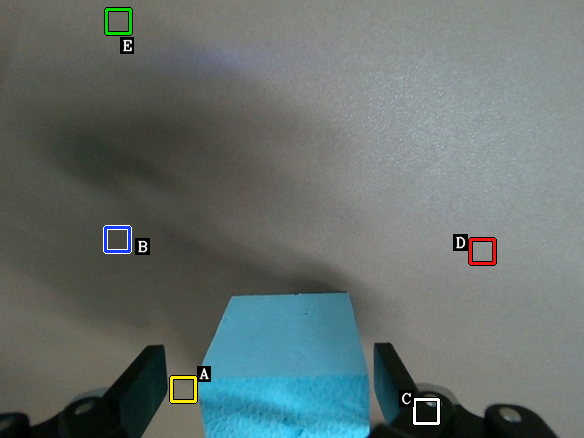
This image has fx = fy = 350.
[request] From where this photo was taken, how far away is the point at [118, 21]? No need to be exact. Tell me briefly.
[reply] Roughly 0.14 meters from the viewpoint.
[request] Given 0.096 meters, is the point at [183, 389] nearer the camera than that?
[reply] no
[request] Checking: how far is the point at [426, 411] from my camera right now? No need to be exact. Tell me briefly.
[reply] I'd say 0.10 meters.
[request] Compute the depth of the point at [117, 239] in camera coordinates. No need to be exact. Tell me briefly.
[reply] Somewhere near 0.17 meters.
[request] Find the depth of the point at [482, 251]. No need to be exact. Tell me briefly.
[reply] Estimated at 0.16 meters.
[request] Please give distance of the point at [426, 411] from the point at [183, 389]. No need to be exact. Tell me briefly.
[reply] Just about 0.14 meters.
